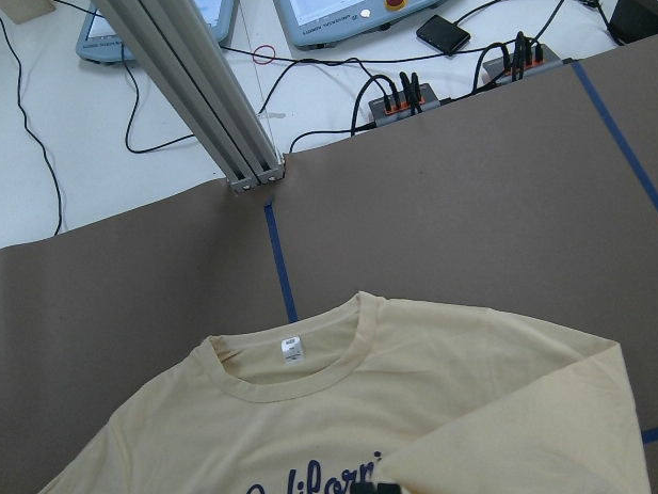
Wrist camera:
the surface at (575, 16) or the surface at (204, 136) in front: surface at (204, 136)
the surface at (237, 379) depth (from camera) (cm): 52.4
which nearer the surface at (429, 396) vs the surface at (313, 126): surface at (429, 396)
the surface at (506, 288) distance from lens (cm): 50.4
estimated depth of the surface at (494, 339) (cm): 48.7
